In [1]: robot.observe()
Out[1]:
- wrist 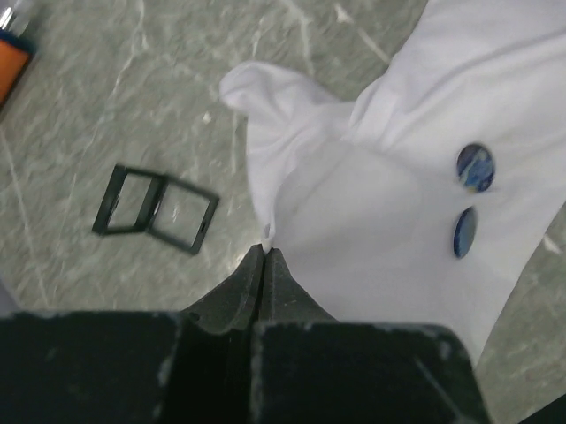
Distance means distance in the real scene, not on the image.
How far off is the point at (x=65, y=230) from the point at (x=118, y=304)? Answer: 110 mm
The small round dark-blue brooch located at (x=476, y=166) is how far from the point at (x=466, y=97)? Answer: 62 mm
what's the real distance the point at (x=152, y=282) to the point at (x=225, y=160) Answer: 160 mm
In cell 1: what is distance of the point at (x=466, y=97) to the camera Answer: 299 mm
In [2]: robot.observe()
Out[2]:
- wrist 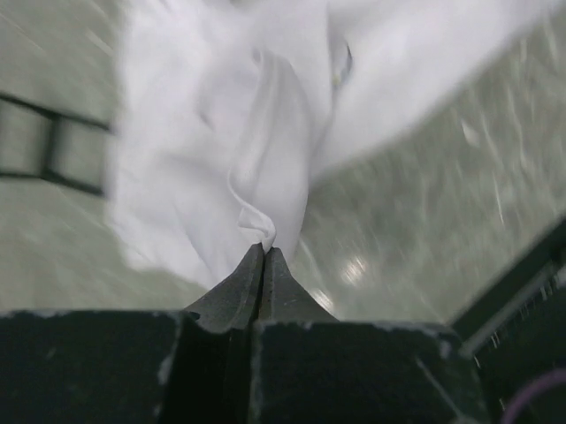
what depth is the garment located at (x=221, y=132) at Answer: 304 mm
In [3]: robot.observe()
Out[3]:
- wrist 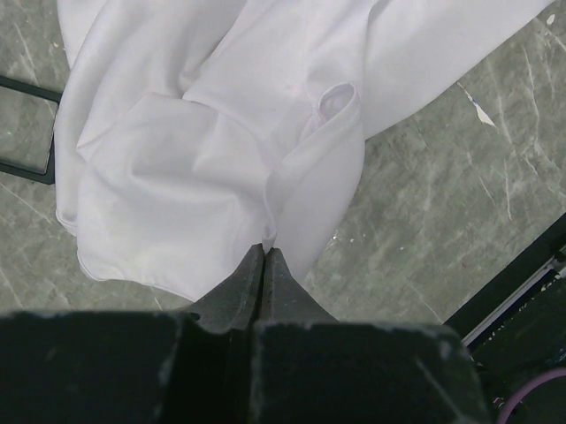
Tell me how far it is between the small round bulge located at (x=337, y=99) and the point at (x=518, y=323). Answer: 262 mm
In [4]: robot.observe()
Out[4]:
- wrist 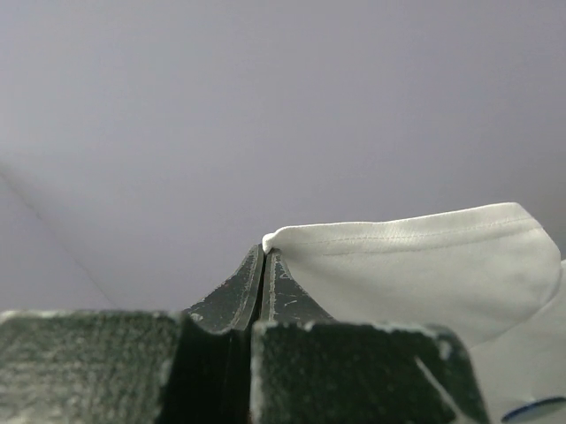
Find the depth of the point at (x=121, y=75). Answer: 540 mm
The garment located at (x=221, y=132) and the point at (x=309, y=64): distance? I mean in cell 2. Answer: 94 mm
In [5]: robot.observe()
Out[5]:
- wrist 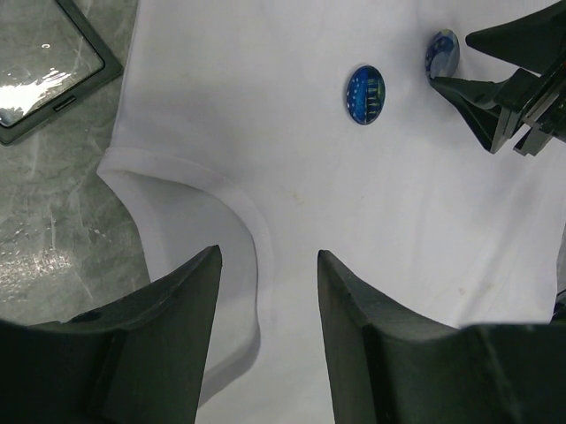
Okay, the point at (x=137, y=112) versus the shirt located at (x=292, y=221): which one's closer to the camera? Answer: the point at (x=137, y=112)
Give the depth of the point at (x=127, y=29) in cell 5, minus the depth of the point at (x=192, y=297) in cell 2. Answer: -155 mm
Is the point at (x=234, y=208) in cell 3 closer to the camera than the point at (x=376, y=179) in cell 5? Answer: yes
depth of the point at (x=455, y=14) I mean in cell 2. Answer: 307 mm
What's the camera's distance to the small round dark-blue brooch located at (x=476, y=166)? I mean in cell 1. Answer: 311 mm
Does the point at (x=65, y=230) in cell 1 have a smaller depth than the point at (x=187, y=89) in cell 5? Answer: no
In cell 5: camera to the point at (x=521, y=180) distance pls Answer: 409 mm
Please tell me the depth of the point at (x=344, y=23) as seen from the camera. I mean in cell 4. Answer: 491 mm
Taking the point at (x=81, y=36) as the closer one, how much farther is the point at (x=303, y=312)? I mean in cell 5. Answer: 120 mm
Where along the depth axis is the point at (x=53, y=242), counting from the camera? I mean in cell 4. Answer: 697 mm
